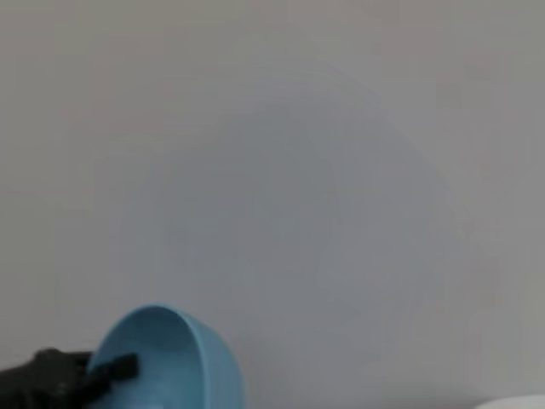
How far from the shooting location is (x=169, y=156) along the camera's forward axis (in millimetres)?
484

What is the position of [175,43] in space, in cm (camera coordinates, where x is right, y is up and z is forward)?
(-8.7, 13.8, 43.8)

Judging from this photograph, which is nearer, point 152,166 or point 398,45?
point 398,45

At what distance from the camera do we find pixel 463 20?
13.24 inches

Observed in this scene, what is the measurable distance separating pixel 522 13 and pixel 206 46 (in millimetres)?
236

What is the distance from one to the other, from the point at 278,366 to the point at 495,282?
23.3 centimetres

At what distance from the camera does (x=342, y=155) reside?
419 millimetres

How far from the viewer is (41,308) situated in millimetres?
647

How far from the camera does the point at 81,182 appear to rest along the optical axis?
53.4cm

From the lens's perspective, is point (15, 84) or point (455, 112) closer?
point (455, 112)

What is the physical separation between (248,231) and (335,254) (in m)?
0.086

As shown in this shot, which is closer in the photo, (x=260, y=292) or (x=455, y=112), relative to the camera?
(x=455, y=112)

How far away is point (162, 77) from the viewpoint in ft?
1.491

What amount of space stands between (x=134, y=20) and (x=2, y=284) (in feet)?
1.294

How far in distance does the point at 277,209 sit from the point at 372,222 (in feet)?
0.281

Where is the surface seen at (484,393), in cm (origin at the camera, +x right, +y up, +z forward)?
(19.2, -17.4, 48.3)

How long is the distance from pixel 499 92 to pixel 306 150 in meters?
0.151

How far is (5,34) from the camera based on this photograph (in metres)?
0.500

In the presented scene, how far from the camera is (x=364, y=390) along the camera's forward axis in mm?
521

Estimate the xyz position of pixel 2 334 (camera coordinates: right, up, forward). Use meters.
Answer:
(-0.366, -0.171, 0.690)

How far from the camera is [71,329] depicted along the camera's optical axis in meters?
0.645
